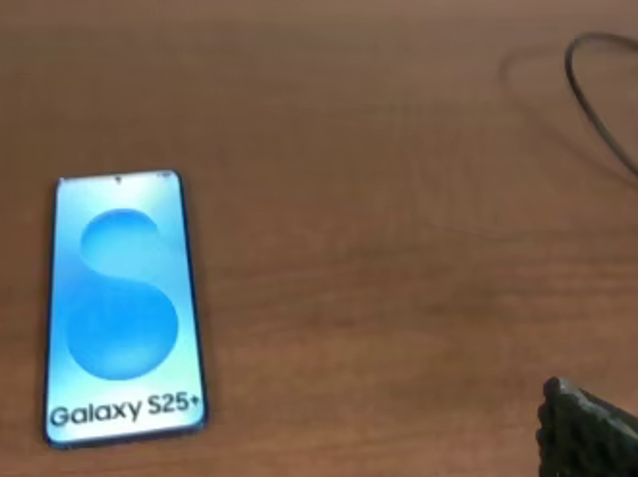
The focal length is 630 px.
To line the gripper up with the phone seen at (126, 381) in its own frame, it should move 5.8 centimeters to the left and 13.3 centimeters down.
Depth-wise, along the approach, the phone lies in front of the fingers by 15.7 centimeters.
